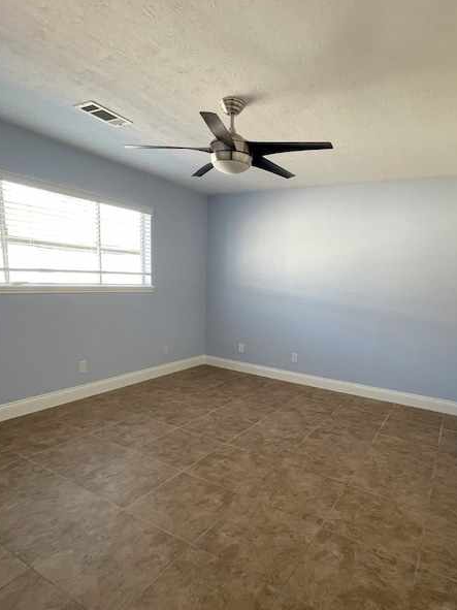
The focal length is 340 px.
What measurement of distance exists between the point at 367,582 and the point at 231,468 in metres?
1.23

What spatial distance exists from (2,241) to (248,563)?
10.9 feet

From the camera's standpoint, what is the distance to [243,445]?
286cm

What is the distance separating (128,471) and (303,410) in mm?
2027

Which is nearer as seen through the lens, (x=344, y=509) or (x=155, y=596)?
(x=155, y=596)

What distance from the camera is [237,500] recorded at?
6.90ft

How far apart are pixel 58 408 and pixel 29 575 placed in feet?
7.30

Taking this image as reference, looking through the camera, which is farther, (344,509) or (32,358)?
(32,358)

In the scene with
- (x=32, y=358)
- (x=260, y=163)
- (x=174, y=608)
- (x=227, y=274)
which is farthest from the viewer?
(x=227, y=274)

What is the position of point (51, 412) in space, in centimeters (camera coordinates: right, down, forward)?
(-181, 115, 352)

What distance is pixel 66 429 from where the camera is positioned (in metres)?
3.14

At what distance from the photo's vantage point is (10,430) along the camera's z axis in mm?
3083

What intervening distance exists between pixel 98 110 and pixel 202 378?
3.27 meters

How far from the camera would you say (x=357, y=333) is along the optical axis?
421cm

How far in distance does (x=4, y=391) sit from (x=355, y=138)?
3.88 meters

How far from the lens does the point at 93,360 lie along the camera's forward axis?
404 centimetres

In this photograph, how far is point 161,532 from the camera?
6.01 feet

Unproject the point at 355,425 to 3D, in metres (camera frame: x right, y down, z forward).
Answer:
(1.33, 1.28, 3.26)

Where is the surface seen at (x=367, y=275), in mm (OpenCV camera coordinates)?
(1753, -334, 4130)

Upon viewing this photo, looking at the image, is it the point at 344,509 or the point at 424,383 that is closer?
the point at 344,509

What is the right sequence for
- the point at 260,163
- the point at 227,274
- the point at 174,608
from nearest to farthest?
the point at 174,608 < the point at 260,163 < the point at 227,274

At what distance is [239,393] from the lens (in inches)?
166

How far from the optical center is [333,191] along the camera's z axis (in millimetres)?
4384
